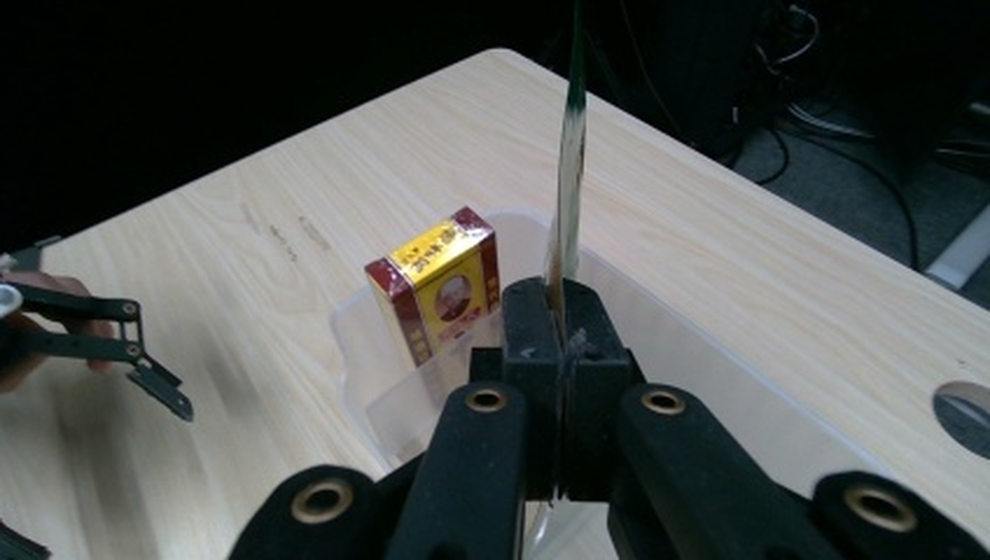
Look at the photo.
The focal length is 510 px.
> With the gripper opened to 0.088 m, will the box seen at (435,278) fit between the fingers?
Yes
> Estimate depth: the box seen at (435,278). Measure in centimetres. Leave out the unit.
22.8
